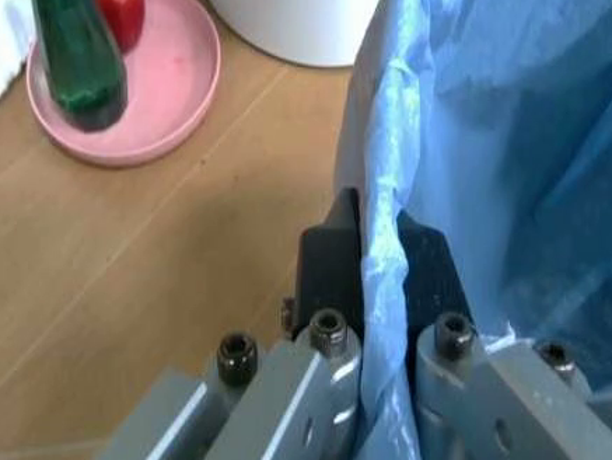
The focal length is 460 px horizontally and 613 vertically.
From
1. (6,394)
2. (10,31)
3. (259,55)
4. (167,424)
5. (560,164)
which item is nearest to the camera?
(167,424)

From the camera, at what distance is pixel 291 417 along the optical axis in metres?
0.074

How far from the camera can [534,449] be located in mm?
68

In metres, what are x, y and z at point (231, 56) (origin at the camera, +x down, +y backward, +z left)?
(-0.168, -0.590, 0.095)

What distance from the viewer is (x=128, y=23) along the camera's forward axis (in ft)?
1.743

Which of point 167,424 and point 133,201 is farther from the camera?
point 133,201

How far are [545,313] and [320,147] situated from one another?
0.340m

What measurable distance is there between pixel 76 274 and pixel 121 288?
46 mm

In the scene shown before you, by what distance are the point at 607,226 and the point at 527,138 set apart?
5.8 centimetres

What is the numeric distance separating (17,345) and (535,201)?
449mm

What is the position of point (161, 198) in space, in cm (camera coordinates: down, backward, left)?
(-2.6, -50.6, 15.7)

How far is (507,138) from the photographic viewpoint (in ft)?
0.676

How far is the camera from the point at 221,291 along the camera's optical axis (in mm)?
474

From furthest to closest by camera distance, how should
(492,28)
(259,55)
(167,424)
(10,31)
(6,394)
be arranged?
(259,55)
(10,31)
(6,394)
(492,28)
(167,424)

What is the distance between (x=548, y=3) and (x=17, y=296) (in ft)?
1.581

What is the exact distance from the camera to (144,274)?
0.473 metres

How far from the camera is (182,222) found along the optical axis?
0.498m

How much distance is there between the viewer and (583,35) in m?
0.177

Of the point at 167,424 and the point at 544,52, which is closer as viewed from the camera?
the point at 167,424

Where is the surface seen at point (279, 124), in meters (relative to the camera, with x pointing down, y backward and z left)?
(-0.097, -0.559, 0.032)

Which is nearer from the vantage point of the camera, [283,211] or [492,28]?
[492,28]

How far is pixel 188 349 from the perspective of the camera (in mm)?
449

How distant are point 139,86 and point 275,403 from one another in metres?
0.534
